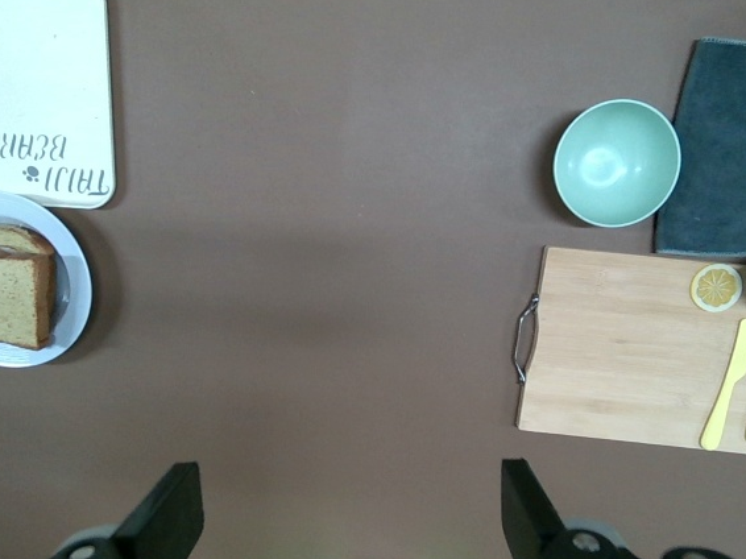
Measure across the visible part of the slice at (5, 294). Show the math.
Actual size ≈ 10.7 cm
Endpoints: (4, 341), (6, 250)
Size in the image = √((6 - 4)² + (341 - 250)²) = 91 px
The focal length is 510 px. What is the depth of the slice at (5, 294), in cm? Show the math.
Distance = focal length · actual size / size in the image = 510 · 10.7 / 91 = 60.0 cm
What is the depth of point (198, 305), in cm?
64.1
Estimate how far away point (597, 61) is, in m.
0.56
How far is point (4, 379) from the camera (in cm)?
67.5
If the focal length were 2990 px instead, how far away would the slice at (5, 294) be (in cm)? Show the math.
Distance = focal length · actual size / size in the image = 2990 · 10.7 / 91 = 351.6 cm
